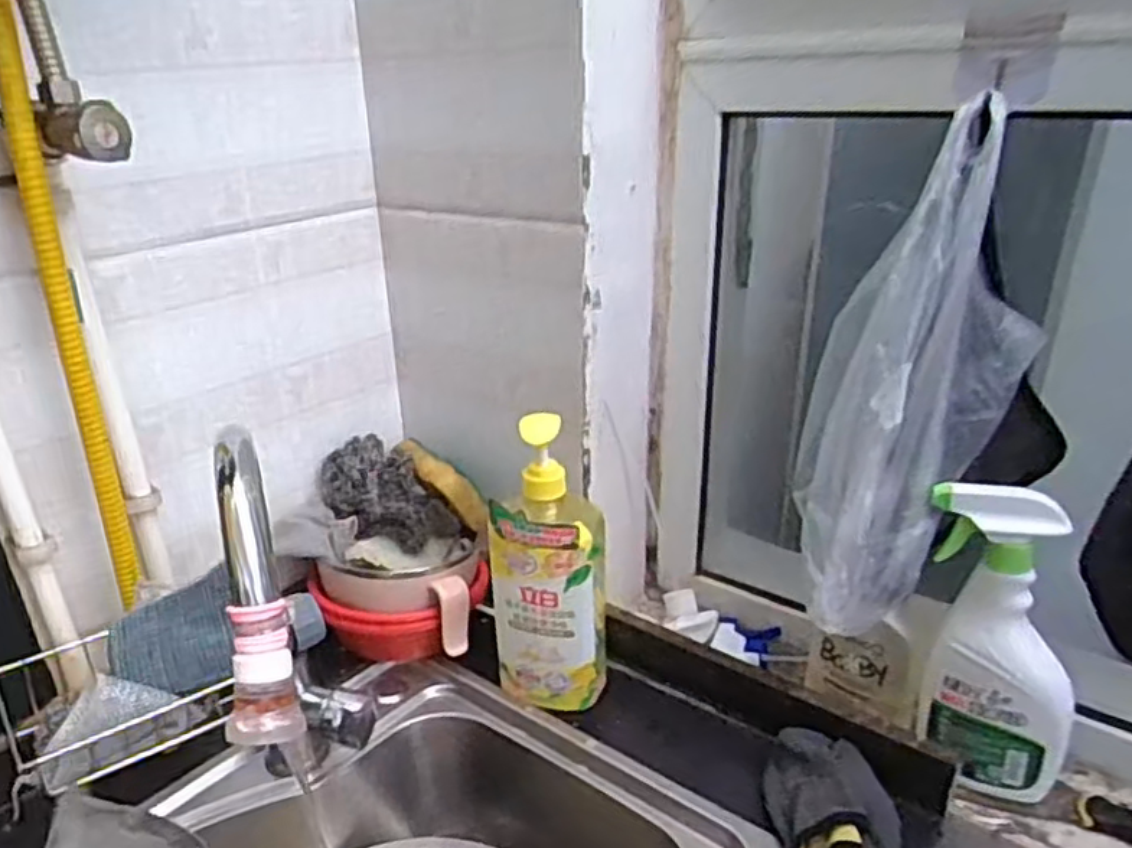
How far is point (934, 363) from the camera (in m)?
0.564
